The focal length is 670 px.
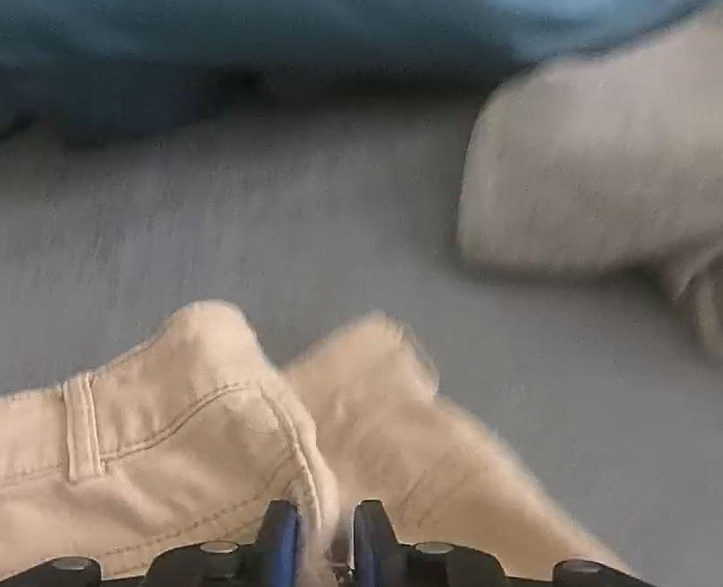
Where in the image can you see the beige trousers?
(147,453)

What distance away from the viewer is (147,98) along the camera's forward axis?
1.245ft

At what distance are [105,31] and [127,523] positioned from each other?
0.291m

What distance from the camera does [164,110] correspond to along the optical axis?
38.7cm

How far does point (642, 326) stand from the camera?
0.280 m

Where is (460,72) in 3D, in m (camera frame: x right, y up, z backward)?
(0.060, 0.133, -0.386)

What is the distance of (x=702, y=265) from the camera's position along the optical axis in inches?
10.24

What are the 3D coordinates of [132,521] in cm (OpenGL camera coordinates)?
(-6.0, -5.8, -16.1)

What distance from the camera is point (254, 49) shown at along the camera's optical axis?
1.204ft

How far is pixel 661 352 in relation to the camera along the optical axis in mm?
273

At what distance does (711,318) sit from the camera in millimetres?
261

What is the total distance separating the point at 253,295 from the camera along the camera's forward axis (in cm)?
31.8
